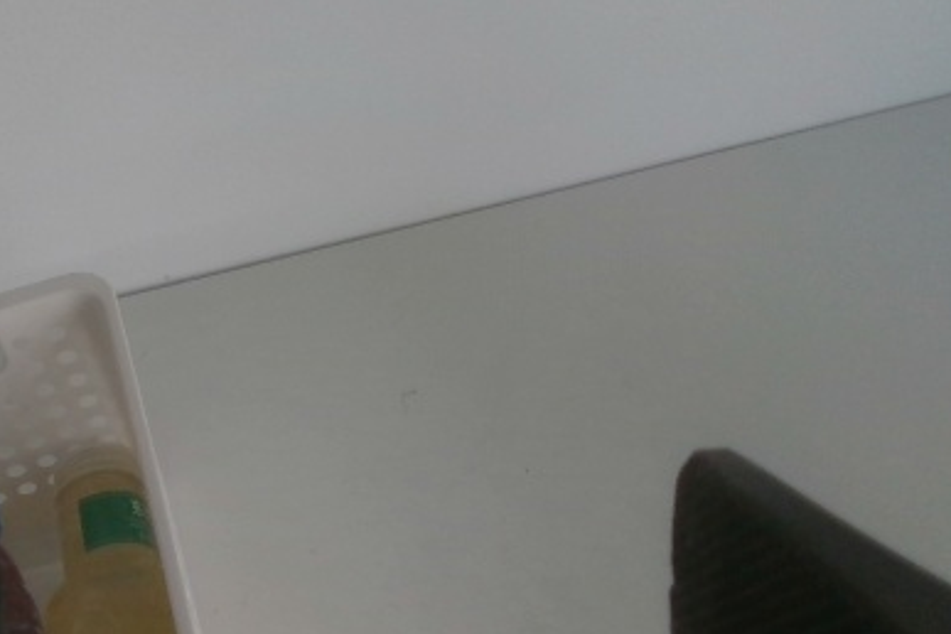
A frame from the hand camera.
the yellow tea bottle seen at x=114, y=581 side-to-side offset from the gripper axis ... left: 0.088 m
Cam view up-or-down from the tool axis for the yellow tea bottle seen at x=114, y=581 ... down
fingertip approach distance the yellow tea bottle seen at x=114, y=581 ... 0.290 m
